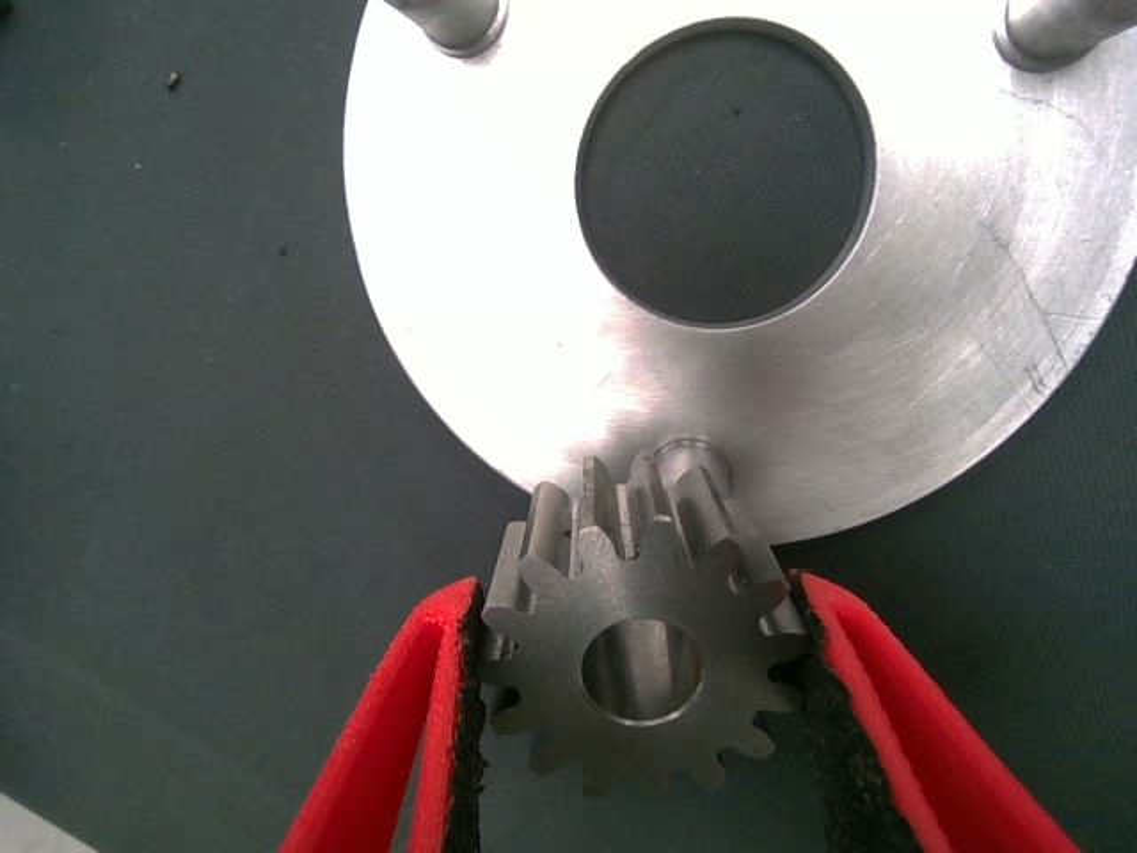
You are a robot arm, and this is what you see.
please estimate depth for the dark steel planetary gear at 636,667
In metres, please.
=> About 0.09 metres from the camera.
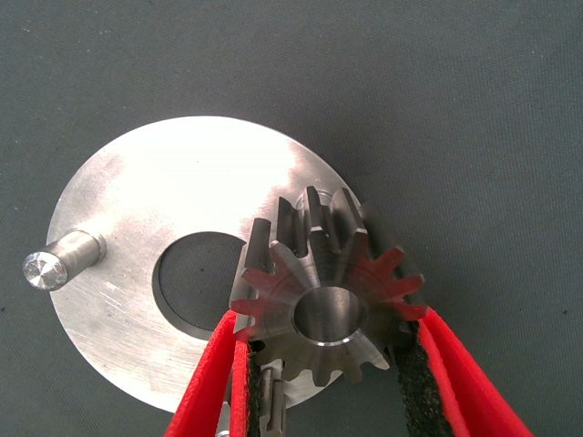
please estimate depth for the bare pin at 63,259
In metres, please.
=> About 0.12 metres from the camera.
